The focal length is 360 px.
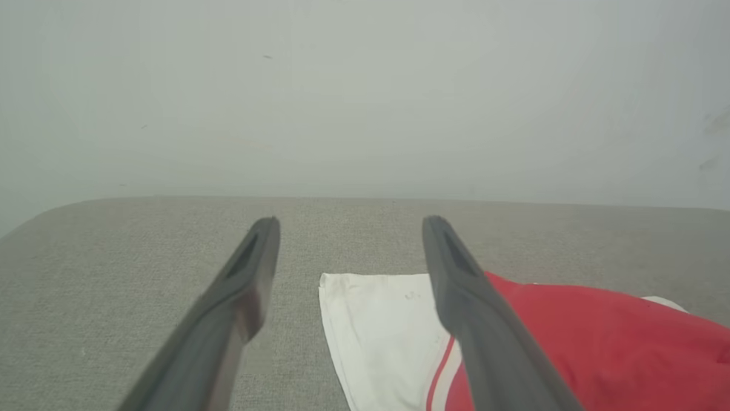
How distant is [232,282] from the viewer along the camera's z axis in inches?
3.12

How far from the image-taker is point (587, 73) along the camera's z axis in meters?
0.604

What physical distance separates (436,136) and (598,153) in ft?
1.044

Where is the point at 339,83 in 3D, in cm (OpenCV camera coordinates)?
(-4.3, -19.6, 58.1)

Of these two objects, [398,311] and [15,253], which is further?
[15,253]

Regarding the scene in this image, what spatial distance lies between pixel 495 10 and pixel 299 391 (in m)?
0.576

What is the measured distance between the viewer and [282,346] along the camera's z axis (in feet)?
0.887

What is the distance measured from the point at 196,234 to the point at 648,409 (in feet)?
1.335

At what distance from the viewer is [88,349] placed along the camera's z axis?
0.259 m

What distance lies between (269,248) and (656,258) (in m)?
0.472

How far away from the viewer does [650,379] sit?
20.7 cm

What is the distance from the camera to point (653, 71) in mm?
612

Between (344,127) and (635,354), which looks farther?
(344,127)

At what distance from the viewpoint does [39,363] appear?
0.247 meters

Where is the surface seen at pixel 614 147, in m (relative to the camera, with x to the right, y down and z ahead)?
(0.466, -0.109, 0.672)

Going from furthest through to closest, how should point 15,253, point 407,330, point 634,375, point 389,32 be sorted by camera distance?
point 389,32 → point 15,253 → point 407,330 → point 634,375

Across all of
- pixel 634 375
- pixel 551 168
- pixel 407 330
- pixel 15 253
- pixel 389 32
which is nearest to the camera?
pixel 634 375

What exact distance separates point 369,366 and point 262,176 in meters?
0.459

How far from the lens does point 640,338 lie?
22.3 cm

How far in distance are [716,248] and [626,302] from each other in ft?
1.070

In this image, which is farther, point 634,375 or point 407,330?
point 407,330

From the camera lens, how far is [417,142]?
63.6 centimetres

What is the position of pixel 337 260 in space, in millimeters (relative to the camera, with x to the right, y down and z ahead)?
(-28, 55, 365)
